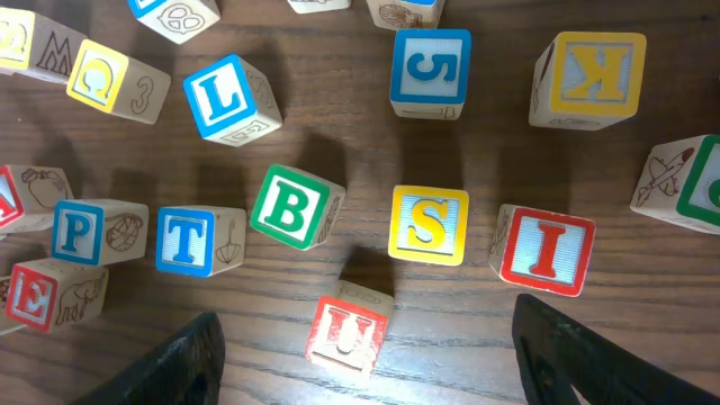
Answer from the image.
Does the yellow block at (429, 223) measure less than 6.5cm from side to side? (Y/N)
Y
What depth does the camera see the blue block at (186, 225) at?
Roughly 16.8cm.
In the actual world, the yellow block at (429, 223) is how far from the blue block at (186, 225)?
Best guess: 11.0cm.
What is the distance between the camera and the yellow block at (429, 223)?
Its depth is about 14.7cm.
